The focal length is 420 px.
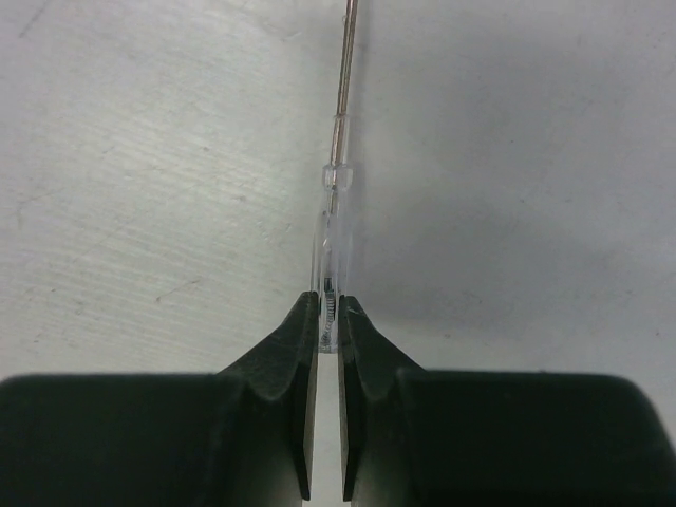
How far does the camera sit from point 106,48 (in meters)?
0.126

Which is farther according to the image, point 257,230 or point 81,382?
point 257,230

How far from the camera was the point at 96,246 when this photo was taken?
6.19 inches

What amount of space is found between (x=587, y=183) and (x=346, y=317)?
9.7 cm

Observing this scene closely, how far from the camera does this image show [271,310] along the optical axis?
0.552 ft

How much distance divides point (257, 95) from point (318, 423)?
0.147 m

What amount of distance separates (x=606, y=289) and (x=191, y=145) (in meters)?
0.163

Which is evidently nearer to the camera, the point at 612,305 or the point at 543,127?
the point at 543,127

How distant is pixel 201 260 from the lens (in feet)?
0.521

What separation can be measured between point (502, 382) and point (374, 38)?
117 mm

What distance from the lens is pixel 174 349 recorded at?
179 mm

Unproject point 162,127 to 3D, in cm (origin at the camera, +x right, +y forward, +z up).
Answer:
(-5.7, 13.7, 4.1)

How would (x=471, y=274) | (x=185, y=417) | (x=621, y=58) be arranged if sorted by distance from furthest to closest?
(x=471, y=274) → (x=621, y=58) → (x=185, y=417)

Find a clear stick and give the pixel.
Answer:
(331, 243)

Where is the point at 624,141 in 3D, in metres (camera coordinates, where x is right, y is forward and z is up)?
(0.095, 0.135, 0.036)

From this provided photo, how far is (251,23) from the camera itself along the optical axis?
122 mm

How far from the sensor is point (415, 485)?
0.033 meters

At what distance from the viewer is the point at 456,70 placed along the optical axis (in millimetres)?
127
